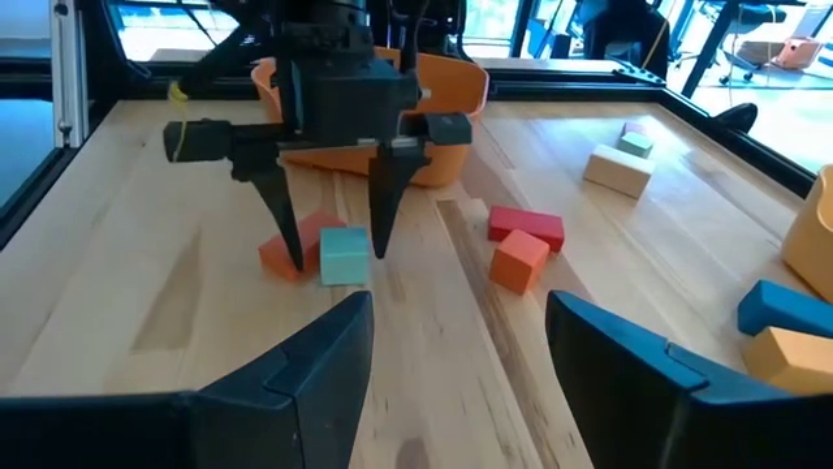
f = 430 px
Project the fingertip-to-blue block seen at x=776, y=306 vector onto the approach axis: how long is it in cm? Just the number. -> 15.0
what's the side-to-side gap from the fingers to the blue block seen at x=776, y=306
I need it in cm. -> right 22.4
Along the approach vector, what's the offset from the TCP to the teal block seen at x=345, y=245 in cm? Just the number. -> 16.7
Is the orange block seen at x=518, y=259 to the gripper's left or to its right? -> right
is it lined up with the teal block seen at x=345, y=245 within 5 cm or not
(yes/no) -> no
Is the gripper going to be short of the orange block seen at x=518, y=259 even after moving 7 cm in the direction it points? (yes/no) -> yes
